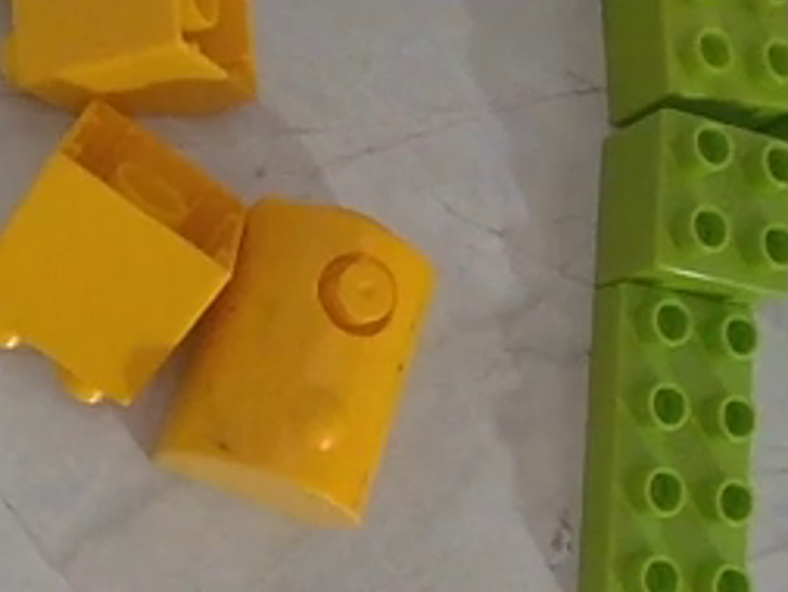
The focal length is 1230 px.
Question: Suppose the lime brick at (699, 20) was accidentally set down in the yellow lego at (116, 247)'s spot. To return it, should it go left or right in this view?
Answer: right

Question: As the camera sees it, on which side, right or left, is the lime brick at (699, 20) free to be touched without a sideways swipe also catching the yellow lego at (116, 247)?
Answer: right

